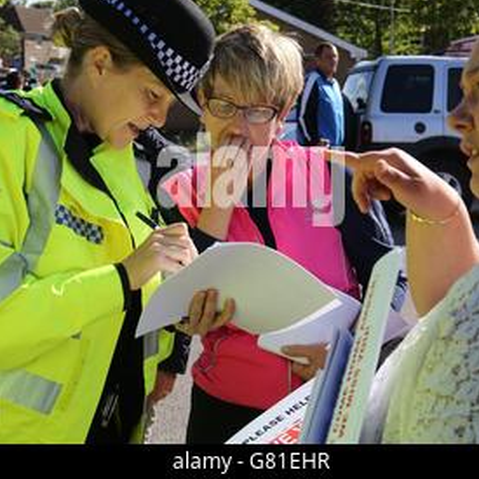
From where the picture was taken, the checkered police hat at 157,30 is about 224 cm away.
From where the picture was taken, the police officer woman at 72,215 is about 212 cm away.
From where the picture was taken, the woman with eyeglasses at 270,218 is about 247 cm away.
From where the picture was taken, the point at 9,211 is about 202 cm away.
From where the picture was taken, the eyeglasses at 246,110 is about 252 cm away.
